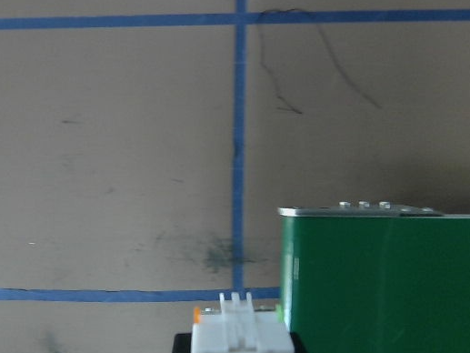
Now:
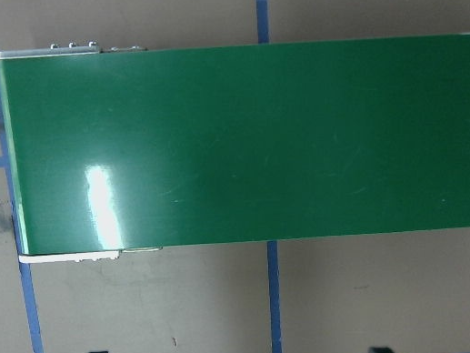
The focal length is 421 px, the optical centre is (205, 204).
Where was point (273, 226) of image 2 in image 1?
out of view
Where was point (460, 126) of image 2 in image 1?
out of view
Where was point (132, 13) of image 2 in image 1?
[386, 158]
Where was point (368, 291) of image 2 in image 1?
out of view
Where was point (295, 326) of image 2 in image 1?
out of view
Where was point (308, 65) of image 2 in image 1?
out of view
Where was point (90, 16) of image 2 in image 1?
[343, 159]
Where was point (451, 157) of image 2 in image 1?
out of view
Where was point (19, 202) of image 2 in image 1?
out of view
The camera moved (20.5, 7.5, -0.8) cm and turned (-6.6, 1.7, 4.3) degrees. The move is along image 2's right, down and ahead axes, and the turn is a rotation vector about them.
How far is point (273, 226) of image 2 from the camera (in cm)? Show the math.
Match in image 1: out of view, so can't triangulate
Estimated depth ≈ 33.1 cm
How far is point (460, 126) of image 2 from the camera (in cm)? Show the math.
Match in image 1: out of view, so can't triangulate
Estimated depth ≈ 32.4 cm
